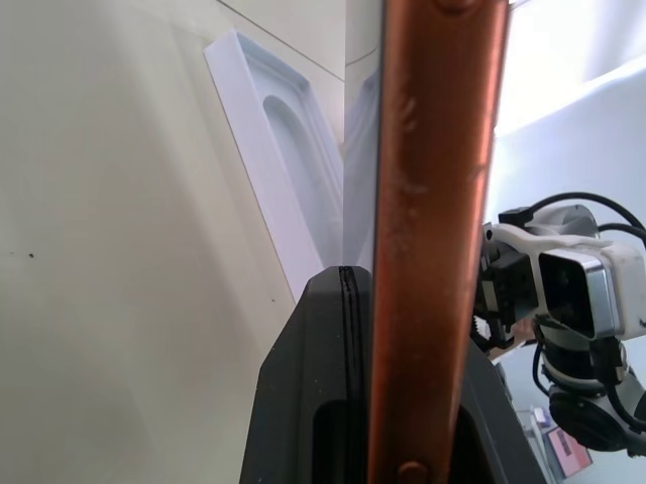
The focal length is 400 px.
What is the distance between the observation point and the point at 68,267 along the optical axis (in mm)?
108

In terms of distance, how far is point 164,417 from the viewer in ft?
0.371

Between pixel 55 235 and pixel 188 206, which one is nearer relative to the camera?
pixel 55 235

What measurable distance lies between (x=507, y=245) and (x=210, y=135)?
7.28 inches

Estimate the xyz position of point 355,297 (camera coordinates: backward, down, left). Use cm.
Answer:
(-7.5, 1.0, -0.6)

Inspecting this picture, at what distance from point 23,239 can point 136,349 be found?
42 mm

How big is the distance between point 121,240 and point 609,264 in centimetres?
21.2

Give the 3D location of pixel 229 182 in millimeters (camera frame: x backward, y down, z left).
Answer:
(-190, -29, 44)

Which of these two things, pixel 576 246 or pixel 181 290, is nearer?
pixel 181 290

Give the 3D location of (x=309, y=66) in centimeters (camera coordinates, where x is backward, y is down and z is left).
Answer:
(-37.1, -16.6, 1.3)

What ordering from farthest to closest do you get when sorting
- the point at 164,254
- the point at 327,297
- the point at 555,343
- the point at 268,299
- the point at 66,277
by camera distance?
the point at 555,343 > the point at 268,299 > the point at 164,254 > the point at 66,277 > the point at 327,297

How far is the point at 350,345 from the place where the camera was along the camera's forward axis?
0.065 meters

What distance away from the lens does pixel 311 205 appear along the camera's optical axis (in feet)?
0.859

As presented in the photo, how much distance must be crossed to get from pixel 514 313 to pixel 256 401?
0.693ft

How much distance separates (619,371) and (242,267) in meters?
0.213

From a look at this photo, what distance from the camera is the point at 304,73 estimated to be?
1.132 feet

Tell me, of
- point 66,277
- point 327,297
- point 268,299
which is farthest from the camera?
point 268,299

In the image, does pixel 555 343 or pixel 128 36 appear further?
pixel 555 343

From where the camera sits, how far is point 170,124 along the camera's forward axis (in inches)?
6.64

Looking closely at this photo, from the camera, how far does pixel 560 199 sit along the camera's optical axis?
29.1 centimetres

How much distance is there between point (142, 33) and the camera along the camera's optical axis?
175mm

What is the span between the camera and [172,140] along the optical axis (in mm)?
166

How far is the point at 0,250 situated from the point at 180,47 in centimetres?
14.2
